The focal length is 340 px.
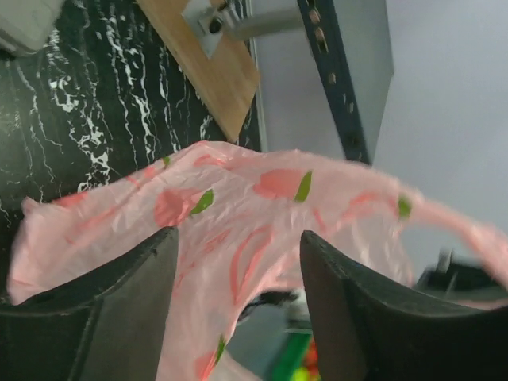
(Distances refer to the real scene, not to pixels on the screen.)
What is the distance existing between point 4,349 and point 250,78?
0.837 m

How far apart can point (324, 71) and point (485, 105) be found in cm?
45.9

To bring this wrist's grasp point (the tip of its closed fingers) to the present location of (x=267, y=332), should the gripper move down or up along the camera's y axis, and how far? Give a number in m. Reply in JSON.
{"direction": "down", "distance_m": 0.363}

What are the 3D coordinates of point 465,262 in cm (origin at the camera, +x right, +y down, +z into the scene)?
(20.6, 7.1, 33.8)

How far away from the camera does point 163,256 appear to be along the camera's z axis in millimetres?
118

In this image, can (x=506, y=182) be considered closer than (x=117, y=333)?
No

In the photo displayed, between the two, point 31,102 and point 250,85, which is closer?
point 31,102

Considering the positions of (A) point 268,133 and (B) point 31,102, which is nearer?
(B) point 31,102

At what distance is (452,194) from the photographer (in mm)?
795

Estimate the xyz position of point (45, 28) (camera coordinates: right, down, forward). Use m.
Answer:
(-0.226, -0.175, 0.362)

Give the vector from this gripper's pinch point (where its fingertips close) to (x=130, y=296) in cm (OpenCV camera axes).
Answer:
(-2.3, 0.7, -6.5)

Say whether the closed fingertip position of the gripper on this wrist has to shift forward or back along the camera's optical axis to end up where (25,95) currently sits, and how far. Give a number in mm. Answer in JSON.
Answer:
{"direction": "forward", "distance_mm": 235}

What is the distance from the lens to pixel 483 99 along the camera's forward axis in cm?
72.7

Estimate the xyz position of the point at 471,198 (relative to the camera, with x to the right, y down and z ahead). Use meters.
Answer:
(0.486, 0.017, 0.779)

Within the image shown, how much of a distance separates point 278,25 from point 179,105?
23.8 cm

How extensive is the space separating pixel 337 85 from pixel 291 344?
0.816m

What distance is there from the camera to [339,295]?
0.283ft

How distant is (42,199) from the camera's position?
0.399 m

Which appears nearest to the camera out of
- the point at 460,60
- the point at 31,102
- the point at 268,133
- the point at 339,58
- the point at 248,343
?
the point at 31,102

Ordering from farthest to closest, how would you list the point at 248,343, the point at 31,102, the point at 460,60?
the point at 248,343 > the point at 460,60 > the point at 31,102

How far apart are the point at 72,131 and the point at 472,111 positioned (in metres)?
0.769

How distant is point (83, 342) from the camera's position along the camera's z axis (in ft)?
0.193

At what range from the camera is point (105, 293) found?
0.248 ft

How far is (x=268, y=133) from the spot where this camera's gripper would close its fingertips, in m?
0.842

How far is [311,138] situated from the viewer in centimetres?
92.2

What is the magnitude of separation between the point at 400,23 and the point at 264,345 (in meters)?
0.841

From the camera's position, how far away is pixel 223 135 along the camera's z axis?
2.448 ft
